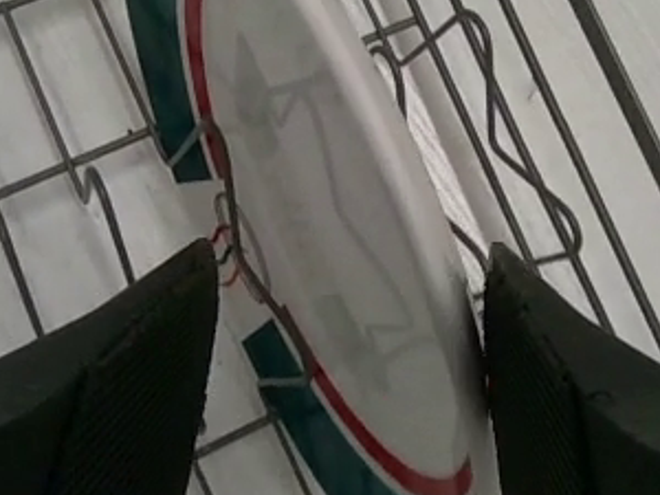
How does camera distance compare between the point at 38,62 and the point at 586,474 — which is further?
the point at 38,62

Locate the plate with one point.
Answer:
(317, 203)

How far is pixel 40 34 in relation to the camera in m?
0.327

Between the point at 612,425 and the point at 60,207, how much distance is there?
11.08 inches

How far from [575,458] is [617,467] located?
1.3cm

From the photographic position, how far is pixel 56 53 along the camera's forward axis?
327 millimetres

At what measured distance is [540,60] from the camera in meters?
0.341

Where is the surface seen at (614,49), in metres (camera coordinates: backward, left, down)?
(-0.334, -0.114, -0.079)

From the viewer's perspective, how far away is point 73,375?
9.2 centimetres

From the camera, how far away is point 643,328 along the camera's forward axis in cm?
34.1

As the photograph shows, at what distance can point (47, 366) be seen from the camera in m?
0.095

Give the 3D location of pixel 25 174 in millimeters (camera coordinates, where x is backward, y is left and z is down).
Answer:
(-325, 113, -27)

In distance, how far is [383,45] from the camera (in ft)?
1.099

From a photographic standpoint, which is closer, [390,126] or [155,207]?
[390,126]

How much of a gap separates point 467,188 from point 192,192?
0.347 ft

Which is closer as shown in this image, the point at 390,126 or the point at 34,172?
the point at 390,126

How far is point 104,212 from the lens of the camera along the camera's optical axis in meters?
0.325

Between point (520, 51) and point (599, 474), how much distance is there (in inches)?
11.72
